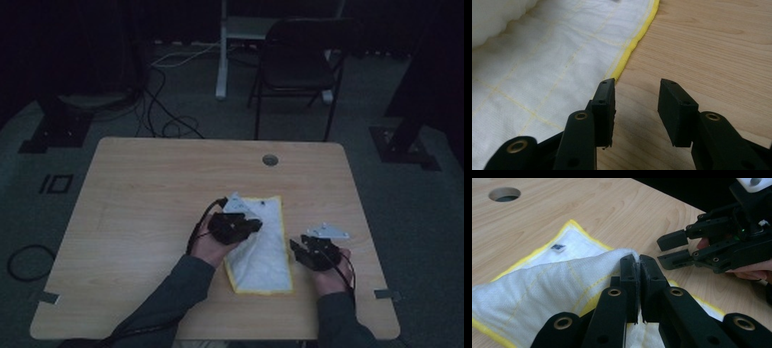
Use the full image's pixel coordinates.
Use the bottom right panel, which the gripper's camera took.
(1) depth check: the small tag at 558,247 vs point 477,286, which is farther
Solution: small tag at 558,247
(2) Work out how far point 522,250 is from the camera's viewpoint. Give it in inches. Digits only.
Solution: 8.3
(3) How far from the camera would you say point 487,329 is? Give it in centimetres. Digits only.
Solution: 13.2
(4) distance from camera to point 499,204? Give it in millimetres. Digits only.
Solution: 261
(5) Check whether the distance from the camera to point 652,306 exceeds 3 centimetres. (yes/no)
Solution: yes
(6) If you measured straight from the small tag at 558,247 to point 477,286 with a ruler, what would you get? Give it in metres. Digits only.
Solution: 0.098
